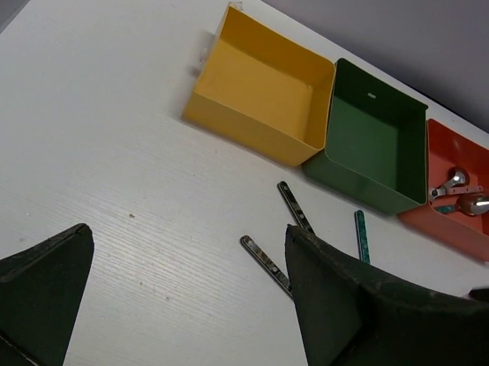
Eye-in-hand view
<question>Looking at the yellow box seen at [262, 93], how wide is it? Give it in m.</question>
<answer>0.205 metres</answer>
